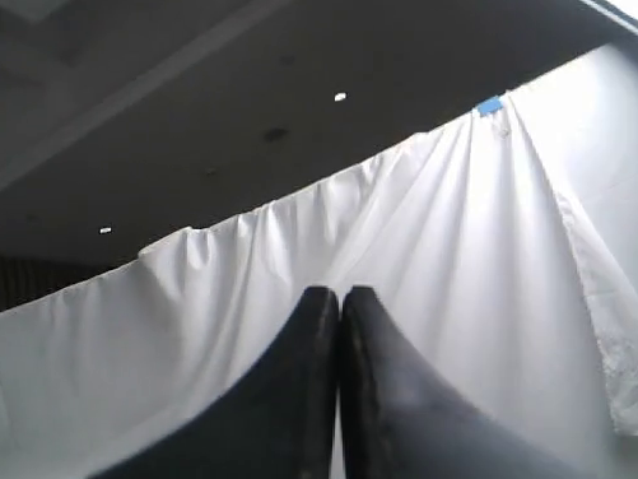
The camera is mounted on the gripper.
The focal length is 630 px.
point (x=105, y=426) depth estimate: 5 feet
